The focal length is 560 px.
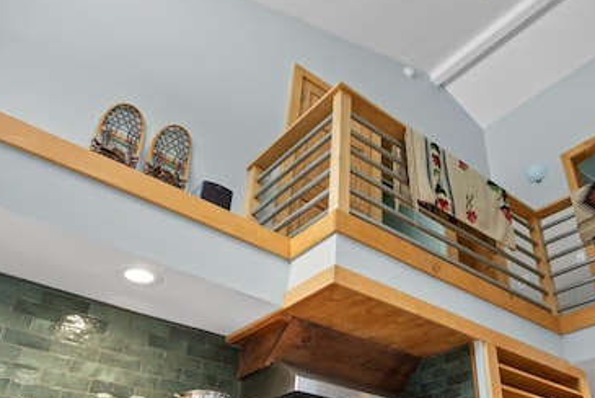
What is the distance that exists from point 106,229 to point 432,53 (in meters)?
4.19

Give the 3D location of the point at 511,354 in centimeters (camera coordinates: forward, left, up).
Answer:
(329, -131, -96)

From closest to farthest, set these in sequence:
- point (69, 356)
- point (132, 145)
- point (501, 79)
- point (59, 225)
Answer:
point (59, 225) → point (69, 356) → point (132, 145) → point (501, 79)

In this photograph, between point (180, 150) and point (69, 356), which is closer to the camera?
point (69, 356)

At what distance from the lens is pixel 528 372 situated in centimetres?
352

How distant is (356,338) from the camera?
3.18 m

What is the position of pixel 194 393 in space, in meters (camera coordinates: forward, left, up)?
(2.95, 0.51, -0.99)

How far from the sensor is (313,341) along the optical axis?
306 cm

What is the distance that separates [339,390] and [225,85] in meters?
2.30

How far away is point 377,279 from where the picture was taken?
2792 mm

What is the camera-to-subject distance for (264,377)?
312 centimetres

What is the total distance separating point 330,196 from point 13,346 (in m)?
1.63

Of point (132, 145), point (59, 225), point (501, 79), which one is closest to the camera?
point (59, 225)

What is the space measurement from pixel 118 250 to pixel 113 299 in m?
0.59

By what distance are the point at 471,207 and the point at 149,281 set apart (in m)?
2.08

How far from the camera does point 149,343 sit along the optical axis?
3.16 metres

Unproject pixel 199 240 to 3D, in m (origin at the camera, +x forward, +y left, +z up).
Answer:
(2.73, 0.45, -0.20)

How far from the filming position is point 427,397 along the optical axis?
3.33m

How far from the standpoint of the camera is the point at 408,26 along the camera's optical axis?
534cm

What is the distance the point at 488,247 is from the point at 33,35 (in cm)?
302

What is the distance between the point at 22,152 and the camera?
2.43 metres

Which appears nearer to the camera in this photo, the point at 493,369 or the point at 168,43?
the point at 493,369
